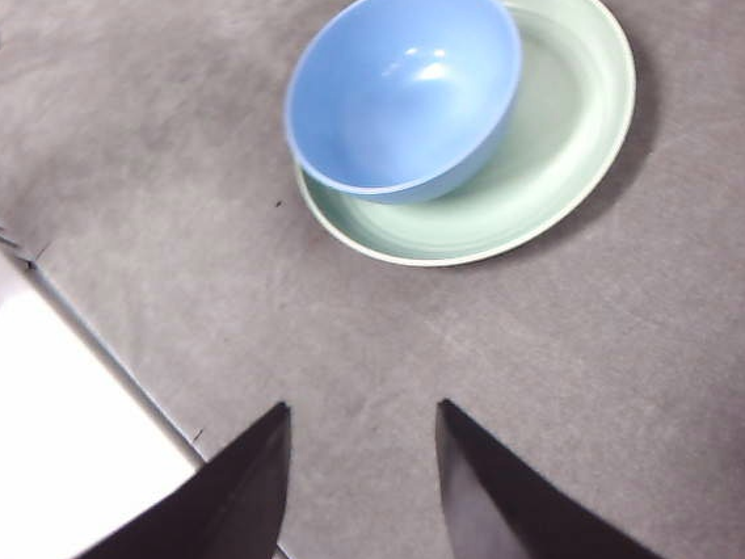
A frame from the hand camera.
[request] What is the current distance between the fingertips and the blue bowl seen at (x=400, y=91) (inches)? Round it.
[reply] The gap from the gripper tips to the blue bowl seen at (x=400, y=91) is around 12 inches.
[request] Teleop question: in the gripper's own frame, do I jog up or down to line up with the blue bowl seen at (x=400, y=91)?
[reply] For pointing at the blue bowl seen at (x=400, y=91), the required vertical shift in gripper coordinates is up.
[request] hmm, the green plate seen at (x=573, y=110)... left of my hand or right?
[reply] To line up with the green plate seen at (x=573, y=110), the gripper must shift right.
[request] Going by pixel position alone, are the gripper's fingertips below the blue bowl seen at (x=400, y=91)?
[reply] Yes.
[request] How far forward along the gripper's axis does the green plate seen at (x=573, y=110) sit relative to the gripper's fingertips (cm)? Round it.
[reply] The along-axis distance from the fingertips to the green plate seen at (x=573, y=110) works out to 25 centimetres.
